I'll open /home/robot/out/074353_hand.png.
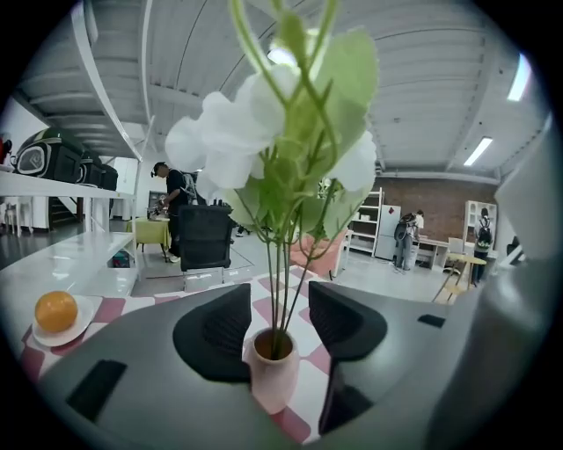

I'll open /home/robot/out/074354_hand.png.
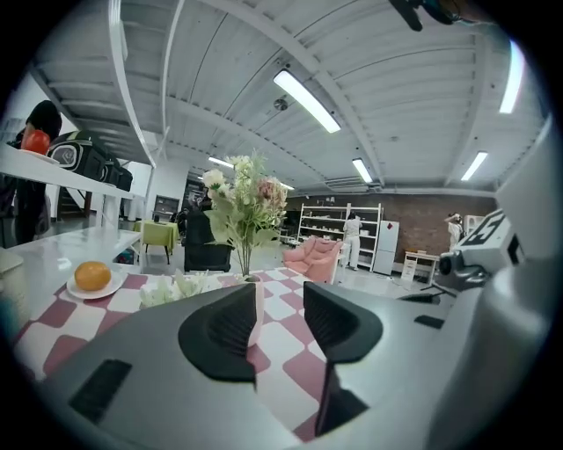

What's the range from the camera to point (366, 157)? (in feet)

8.9 ft

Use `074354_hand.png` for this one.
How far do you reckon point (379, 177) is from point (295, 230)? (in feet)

11.2 ft

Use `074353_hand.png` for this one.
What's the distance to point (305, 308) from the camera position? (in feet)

0.9 ft

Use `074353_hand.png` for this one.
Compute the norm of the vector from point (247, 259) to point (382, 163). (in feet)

14.5 ft

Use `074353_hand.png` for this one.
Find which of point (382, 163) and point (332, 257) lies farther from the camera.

point (382, 163)

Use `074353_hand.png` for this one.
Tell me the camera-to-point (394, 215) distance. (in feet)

9.8 ft

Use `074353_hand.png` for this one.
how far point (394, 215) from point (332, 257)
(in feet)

9.7 ft

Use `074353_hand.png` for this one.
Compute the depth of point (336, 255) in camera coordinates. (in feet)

5.4 ft

